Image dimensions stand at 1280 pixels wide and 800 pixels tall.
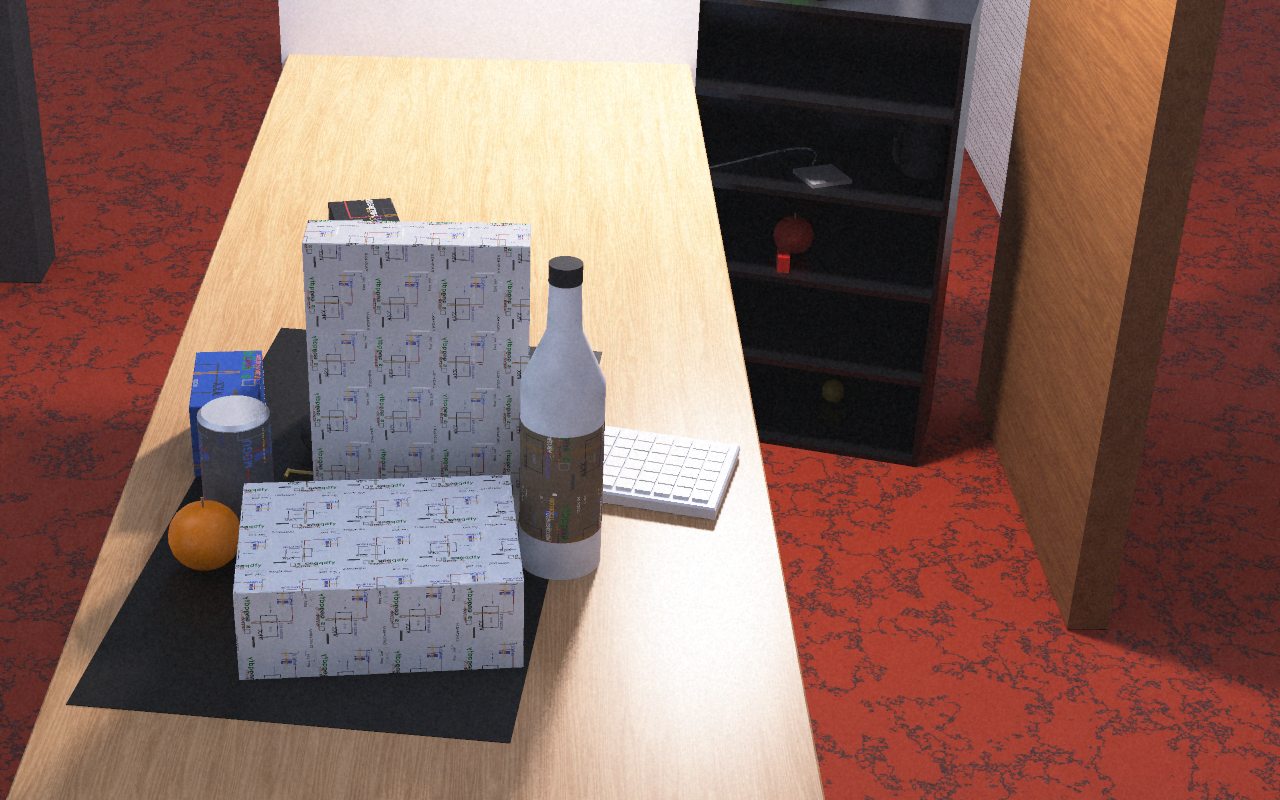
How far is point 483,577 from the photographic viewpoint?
1.608 m

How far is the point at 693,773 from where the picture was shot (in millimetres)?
1535

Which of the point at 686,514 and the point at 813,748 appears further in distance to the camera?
the point at 686,514

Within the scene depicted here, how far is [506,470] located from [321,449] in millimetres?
171

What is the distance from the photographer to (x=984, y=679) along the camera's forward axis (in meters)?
2.934

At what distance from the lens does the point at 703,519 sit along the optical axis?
1.869 metres

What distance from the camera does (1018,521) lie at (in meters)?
3.338

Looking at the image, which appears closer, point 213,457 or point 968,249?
point 213,457

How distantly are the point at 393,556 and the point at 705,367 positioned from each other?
0.613 m

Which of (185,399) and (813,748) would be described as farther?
(185,399)

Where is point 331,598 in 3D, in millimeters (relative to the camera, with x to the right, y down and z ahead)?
(-254, 163, 1589)

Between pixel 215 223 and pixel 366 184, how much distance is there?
6.053 ft

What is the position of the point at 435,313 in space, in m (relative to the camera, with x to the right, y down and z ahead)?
(-0.181, -0.077, 1.711)

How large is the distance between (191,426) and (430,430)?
266 mm

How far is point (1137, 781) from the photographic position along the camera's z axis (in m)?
2.736

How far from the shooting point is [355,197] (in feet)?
8.314

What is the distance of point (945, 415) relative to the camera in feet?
12.017

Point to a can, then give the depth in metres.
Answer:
(234, 448), 1.754 metres
